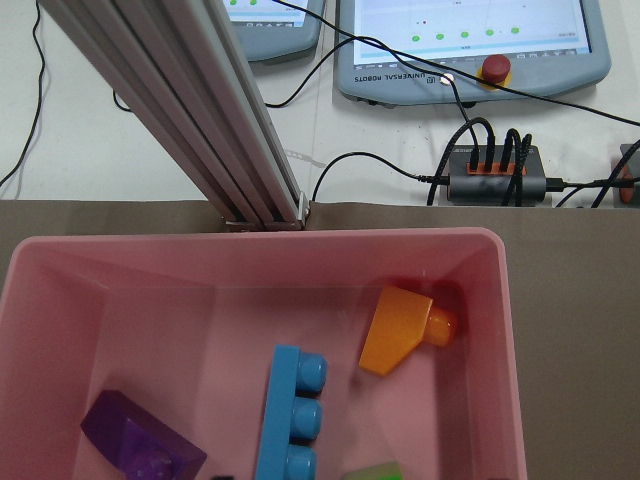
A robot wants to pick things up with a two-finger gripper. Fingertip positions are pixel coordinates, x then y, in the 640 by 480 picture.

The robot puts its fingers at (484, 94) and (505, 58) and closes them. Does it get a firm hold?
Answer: Yes

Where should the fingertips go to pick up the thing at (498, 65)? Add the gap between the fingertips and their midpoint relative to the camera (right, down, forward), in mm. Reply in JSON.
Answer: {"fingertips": [[479, 100], [514, 53]], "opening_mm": 72, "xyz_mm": [193, -178, 507]}

